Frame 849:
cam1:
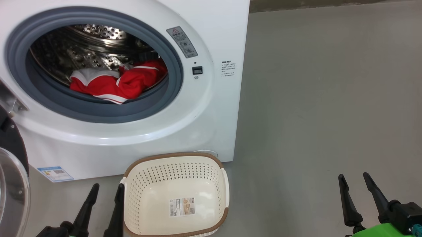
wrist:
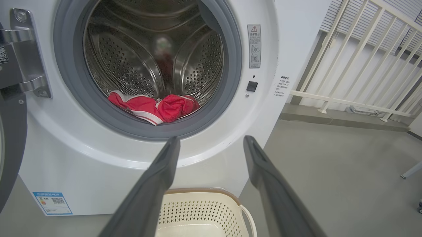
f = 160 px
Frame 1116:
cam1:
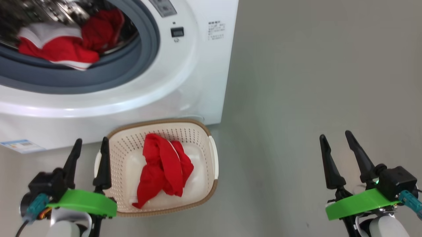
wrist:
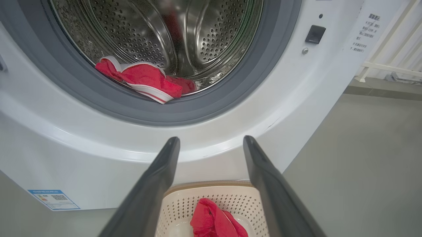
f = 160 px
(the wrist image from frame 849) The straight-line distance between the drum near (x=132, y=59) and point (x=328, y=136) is one hundred fifty-seven centimetres.
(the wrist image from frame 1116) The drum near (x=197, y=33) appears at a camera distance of fifty centimetres.
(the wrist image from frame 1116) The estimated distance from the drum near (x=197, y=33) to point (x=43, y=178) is fifty-three centimetres.
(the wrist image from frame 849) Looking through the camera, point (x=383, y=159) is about one hundred twenty-four centimetres away.
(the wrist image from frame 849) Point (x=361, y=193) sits eighty-five centimetres from the camera.
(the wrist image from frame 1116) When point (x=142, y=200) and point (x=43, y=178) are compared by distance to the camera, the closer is point (x=142, y=200).
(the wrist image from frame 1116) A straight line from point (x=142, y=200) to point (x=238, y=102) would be twenty-four centimetres long.
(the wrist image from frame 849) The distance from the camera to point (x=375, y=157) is one hundred twenty-two centimetres.
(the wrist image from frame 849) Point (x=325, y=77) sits one hundred fifty-one centimetres from the camera.
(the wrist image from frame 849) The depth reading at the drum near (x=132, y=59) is sixty-one centimetres.
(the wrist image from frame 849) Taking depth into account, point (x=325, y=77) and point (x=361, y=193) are one hundred ten centimetres apart.
